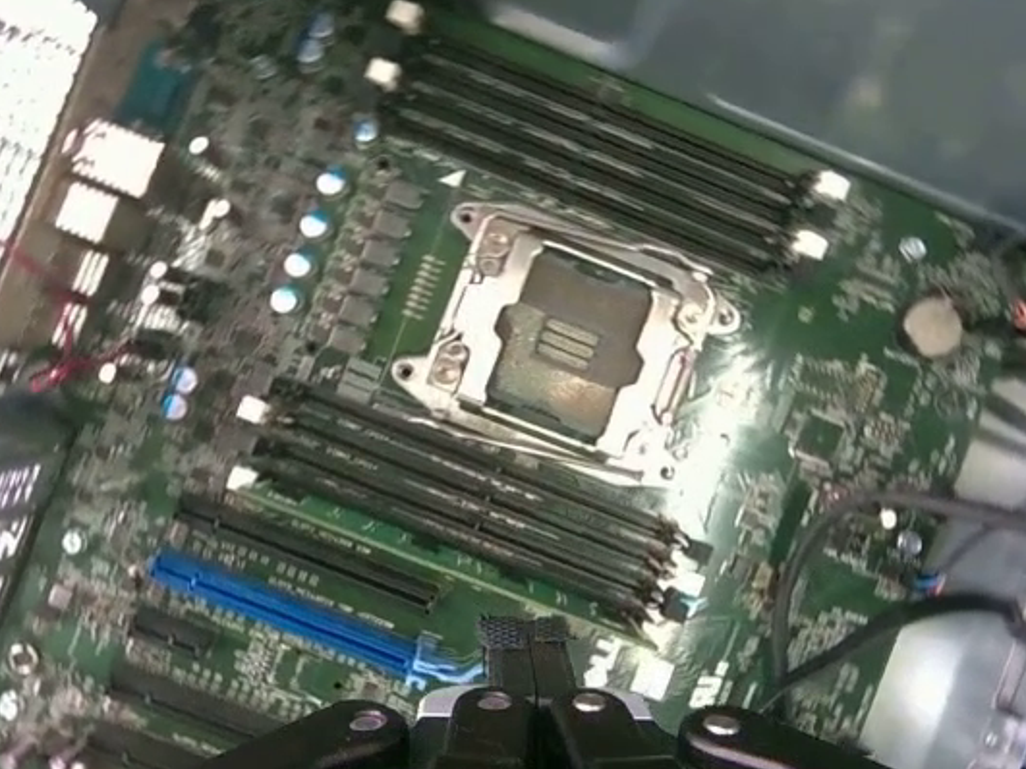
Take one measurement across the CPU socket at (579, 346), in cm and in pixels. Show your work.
True size ≈ 8.6 cm
Endpoints: (447, 306), (691, 381)
Size in pixels = √((691 - 447)² + (381 - 306)²) = 255 px
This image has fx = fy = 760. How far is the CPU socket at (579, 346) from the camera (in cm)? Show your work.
Distance from the camera = focal length · true size / size in pixels = 760 · 8.6 / 255 = 25.6 cm
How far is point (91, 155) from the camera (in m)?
0.226
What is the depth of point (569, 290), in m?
0.256
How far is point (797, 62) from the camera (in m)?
0.214
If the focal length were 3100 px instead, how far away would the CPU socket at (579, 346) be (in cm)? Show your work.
Distance from the camera = focal length · true size / size in pixels = 3100 · 8.6 / 255 = 104.5 cm
